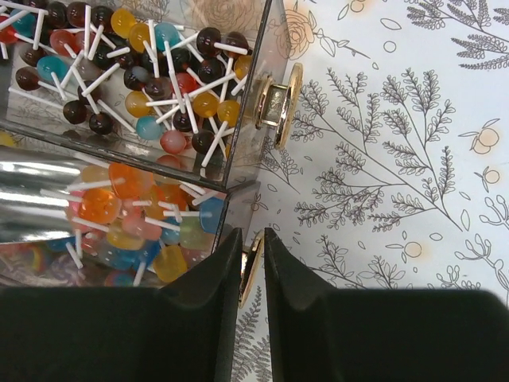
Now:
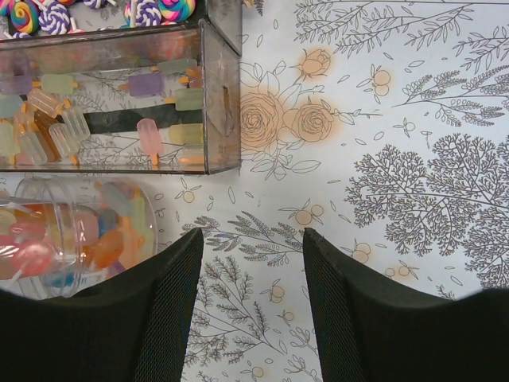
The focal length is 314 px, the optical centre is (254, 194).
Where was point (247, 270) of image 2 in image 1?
out of view
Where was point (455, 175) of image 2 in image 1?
out of view
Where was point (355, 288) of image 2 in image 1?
on the gripper
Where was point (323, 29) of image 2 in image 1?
out of view
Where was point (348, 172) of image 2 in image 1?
out of view
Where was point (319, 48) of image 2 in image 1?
out of view
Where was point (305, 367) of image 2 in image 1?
out of view
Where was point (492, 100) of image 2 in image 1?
out of view
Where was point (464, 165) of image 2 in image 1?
out of view
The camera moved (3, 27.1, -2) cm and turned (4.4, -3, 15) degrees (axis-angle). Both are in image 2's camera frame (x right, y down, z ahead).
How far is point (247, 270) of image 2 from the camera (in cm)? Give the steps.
In image 1: out of view, so can't triangulate
Depth by eye ≈ 23.9 cm
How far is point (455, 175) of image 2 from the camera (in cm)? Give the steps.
In image 1: out of view, so can't triangulate
Depth by eye ≈ 19.9 cm
